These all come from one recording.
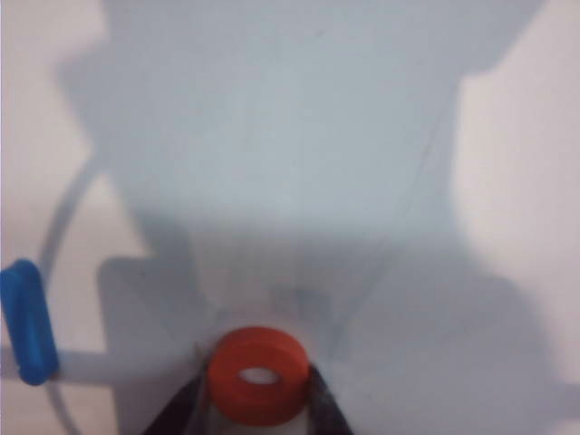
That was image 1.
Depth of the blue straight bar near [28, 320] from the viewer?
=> Around 9.5cm
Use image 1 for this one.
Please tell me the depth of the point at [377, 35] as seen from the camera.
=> Around 7.4cm
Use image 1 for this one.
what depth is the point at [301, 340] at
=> Around 9.4cm
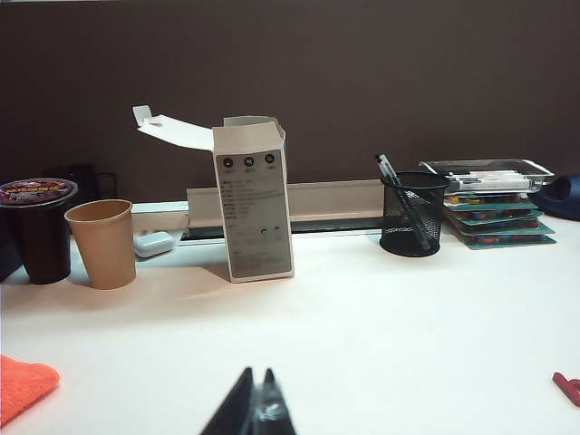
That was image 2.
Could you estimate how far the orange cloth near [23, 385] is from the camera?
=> Around 33.2cm
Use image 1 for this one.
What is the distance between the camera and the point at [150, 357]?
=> Around 10.0cm
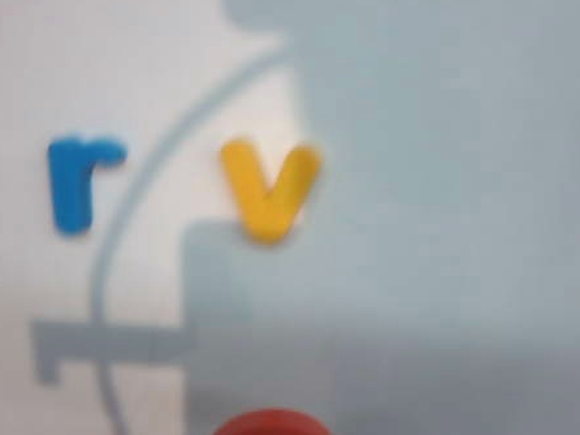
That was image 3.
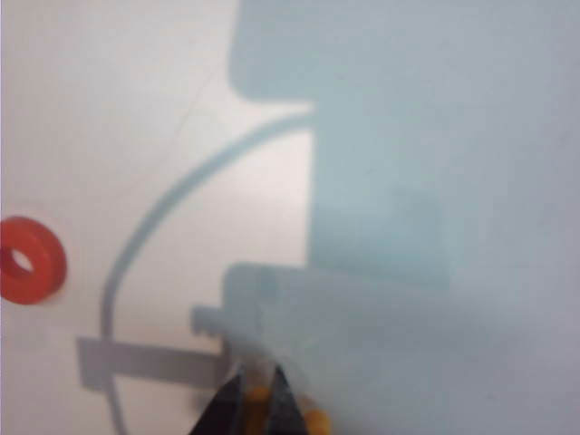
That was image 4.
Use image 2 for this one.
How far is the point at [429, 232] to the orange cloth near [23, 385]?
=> Around 47.5cm
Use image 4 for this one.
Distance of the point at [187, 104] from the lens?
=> Around 9.9cm
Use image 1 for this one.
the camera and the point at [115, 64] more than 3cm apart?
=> Yes
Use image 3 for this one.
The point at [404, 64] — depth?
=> Around 12.4cm
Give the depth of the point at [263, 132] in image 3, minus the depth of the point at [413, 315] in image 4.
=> 3.1cm
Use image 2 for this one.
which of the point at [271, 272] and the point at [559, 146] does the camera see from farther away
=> The point at [559, 146]
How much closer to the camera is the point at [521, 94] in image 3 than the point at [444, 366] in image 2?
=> 23.9cm
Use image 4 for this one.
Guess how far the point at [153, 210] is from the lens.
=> Around 10.7cm
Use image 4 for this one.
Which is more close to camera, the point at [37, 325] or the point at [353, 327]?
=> The point at [353, 327]
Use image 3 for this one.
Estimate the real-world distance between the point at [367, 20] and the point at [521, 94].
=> Around 3.5cm
